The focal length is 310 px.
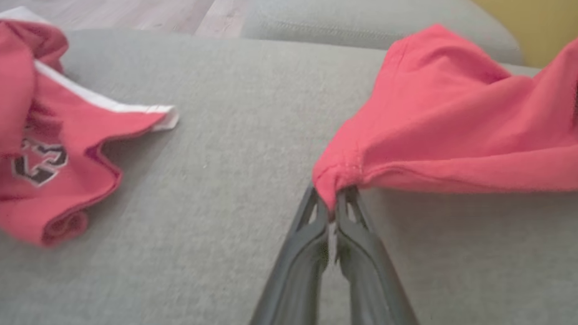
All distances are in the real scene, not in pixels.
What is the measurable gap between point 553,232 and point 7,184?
291 mm

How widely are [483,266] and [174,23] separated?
142.0 centimetres

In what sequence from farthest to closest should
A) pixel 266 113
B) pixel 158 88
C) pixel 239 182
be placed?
1. pixel 158 88
2. pixel 266 113
3. pixel 239 182

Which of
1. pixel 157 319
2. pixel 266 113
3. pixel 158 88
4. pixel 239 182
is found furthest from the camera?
pixel 158 88

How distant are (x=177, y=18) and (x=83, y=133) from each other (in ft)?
4.445

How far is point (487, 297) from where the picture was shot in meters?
0.137

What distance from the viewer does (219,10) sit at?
4.767 ft

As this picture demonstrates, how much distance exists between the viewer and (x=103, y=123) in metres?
0.194

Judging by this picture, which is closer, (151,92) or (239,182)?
(239,182)

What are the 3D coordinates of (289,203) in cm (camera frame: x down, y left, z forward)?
(2.3, -0.1, 17.5)

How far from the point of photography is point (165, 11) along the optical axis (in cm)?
138.9

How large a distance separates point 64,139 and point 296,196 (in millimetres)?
126

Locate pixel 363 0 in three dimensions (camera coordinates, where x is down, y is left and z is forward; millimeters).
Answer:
(-304, -139, 550)

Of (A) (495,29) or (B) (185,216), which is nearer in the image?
(B) (185,216)

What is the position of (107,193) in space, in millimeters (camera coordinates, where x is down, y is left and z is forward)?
(15, 89, 163)

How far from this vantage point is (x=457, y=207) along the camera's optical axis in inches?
6.81

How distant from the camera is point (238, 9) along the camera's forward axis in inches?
58.10

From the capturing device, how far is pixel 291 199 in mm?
176

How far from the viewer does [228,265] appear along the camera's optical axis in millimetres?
150

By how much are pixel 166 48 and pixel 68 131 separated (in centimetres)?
17.3

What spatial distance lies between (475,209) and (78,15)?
62.31 inches

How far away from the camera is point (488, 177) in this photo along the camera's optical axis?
0.128m

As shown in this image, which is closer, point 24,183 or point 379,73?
point 24,183
